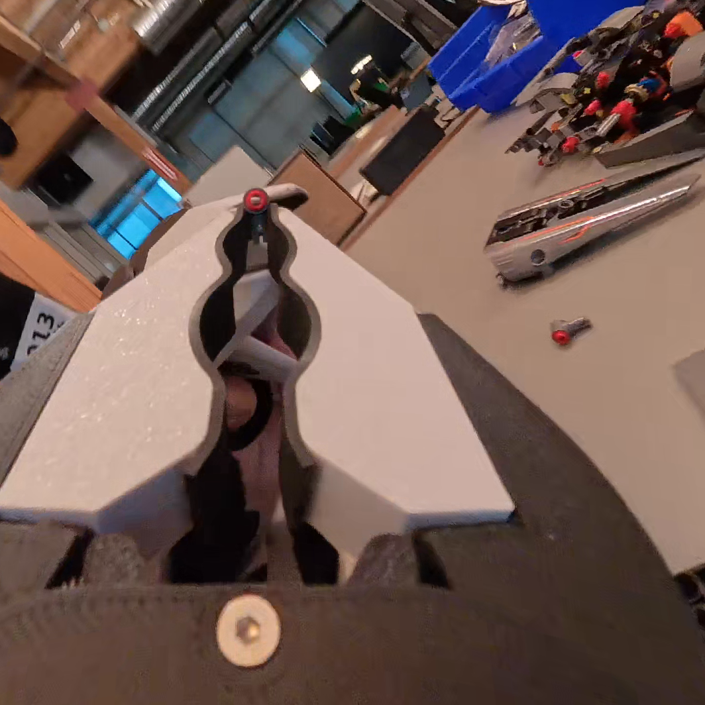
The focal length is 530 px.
Question: In terms of distance to the camera, which is greater: the long silver body panel at (x=584, y=225) or pixel (x=144, y=344)?
Answer: Ranking the long silver body panel at (x=584, y=225) and pixel (x=144, y=344) by depth, the farther comes out as the long silver body panel at (x=584, y=225).

Question: the depth at the loose red-tipped pin at (x=568, y=331)? No need to be exact.
Answer: The z-distance from the camera to the loose red-tipped pin at (x=568, y=331) is 25 cm.

Question: Out of the partly built model at (x=694, y=73) and pixel (x=662, y=466), which one is the farther away?
Answer: Of the partly built model at (x=694, y=73) and pixel (x=662, y=466), the camera is farther from the partly built model at (x=694, y=73).

Question: Depth check: is pixel (x=250, y=273) in front of pixel (x=42, y=264) from the camera's point of view? (yes/no)
Answer: Yes

Question: At what distance from the camera does pixel (x=397, y=202) appear? No need to be exact.
Answer: The estimated depth of pixel (x=397, y=202) from the camera is 74 cm.

Question: How far does the loose red-tipped pin at (x=568, y=331) sit from the partly built model at (x=694, y=73)? No need to be exact.
Answer: A string stretched from the partly built model at (x=694, y=73) to the loose red-tipped pin at (x=568, y=331) would measure 13 cm.

Question: Is pixel (x=488, y=91) at less than 86 cm from the camera? (yes/no)
Answer: Yes

